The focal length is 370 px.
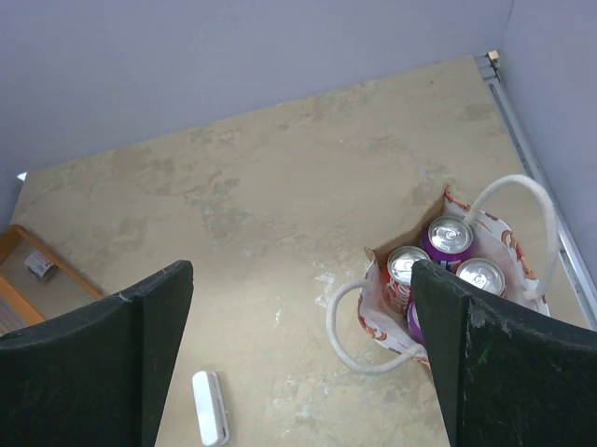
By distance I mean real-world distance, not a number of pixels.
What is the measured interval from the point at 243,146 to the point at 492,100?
494 millimetres

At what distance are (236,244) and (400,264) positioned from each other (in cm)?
33.3

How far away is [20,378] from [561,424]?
9.5cm

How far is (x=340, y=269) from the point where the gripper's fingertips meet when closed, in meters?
0.467

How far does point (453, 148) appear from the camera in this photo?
651mm

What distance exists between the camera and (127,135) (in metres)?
0.868

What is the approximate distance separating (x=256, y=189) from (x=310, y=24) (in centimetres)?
32.1

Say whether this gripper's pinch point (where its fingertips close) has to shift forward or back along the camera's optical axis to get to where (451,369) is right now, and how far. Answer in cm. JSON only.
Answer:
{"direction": "back", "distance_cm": 4.0}

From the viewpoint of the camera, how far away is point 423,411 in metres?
0.494

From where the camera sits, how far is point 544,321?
0.085 meters

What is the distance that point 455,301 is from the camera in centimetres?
10.6

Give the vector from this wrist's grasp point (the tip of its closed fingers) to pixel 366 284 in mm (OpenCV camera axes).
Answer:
(74, 51, 288)

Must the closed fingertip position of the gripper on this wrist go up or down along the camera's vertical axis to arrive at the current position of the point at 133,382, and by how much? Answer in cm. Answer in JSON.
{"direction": "down", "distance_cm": 2.6}

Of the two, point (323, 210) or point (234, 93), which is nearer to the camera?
point (323, 210)

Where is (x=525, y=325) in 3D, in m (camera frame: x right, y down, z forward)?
(0.049, 0.022, 0.081)

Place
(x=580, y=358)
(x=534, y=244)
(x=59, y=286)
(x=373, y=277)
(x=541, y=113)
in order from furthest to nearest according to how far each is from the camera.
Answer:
(x=59, y=286), (x=541, y=113), (x=534, y=244), (x=373, y=277), (x=580, y=358)

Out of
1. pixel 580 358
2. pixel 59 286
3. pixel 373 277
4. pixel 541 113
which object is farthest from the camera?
pixel 59 286

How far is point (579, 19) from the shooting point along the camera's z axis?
474 mm

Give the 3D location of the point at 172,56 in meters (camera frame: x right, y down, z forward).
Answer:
(-0.257, -0.334, 0.703)

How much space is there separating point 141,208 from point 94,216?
0.398 ft

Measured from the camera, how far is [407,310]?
0.477 m

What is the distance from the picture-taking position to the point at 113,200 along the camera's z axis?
81.7 cm

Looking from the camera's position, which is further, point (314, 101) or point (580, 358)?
point (314, 101)

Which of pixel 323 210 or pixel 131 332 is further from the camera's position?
pixel 323 210

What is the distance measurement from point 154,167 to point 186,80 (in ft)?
0.680

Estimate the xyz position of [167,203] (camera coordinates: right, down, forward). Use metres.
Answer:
(-0.289, -0.053, 0.771)

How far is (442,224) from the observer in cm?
47.1
